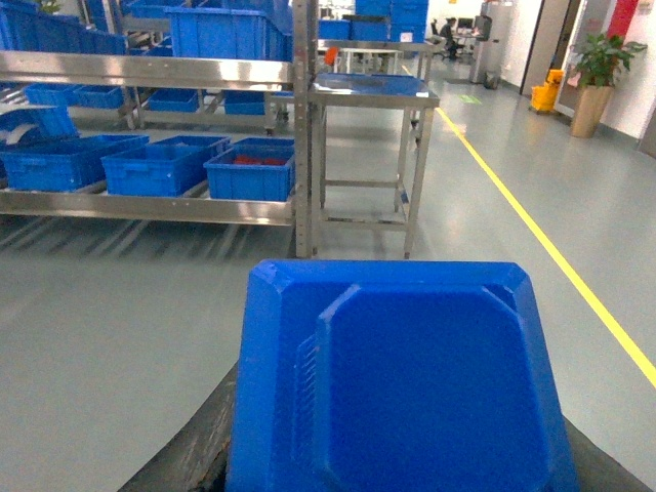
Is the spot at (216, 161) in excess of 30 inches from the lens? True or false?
True
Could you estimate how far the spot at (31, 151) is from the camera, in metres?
Its depth is about 1.900 metres.
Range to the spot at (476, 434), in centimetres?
Approximately 6.3 centimetres.
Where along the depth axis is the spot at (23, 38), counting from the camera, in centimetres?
151.3 centimetres from the camera.
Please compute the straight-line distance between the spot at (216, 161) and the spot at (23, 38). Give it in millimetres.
Straight line: 790 millimetres.
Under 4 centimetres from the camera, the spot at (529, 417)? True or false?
False
